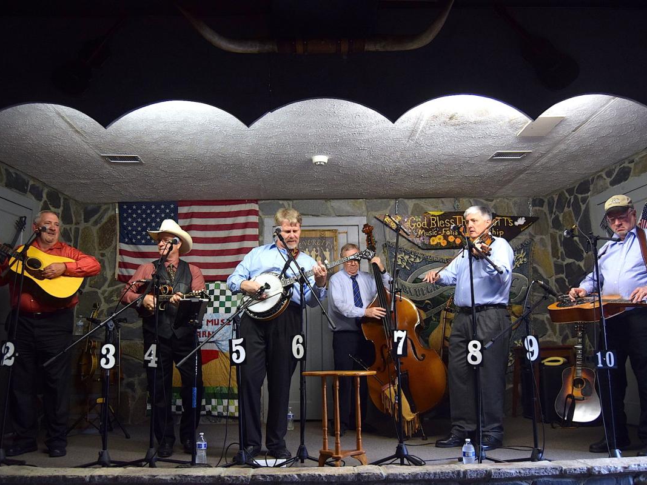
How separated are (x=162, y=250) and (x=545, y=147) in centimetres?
369

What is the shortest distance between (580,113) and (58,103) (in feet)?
12.8

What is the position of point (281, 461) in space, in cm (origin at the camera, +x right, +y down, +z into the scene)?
(-28, 148, 373)

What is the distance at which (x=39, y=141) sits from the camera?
4.99 meters

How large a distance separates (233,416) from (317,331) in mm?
1422

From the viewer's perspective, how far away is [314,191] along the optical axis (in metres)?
6.76

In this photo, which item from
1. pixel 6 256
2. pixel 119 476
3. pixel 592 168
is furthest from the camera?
pixel 592 168

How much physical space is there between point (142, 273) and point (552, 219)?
512 centimetres

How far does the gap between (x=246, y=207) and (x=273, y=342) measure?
3307 mm

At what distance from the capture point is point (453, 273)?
474 centimetres

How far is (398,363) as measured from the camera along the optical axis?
11.8ft

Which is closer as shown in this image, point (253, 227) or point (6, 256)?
point (6, 256)

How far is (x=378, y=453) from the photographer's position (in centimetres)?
435

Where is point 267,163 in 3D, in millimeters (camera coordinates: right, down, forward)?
(-578, -812, 5679)

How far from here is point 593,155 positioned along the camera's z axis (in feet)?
18.4

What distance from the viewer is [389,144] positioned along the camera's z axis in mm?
5157

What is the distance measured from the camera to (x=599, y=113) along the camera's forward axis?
14.9 feet

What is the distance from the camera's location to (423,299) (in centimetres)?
686

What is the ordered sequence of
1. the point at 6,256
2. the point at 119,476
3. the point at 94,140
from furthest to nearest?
the point at 94,140 > the point at 6,256 > the point at 119,476

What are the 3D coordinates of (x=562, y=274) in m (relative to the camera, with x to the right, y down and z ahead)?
(2.98, 0.40, 6.92)

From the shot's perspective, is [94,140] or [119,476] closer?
[119,476]

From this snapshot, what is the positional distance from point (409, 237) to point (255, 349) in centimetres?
351

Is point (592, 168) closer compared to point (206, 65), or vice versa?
point (206, 65)
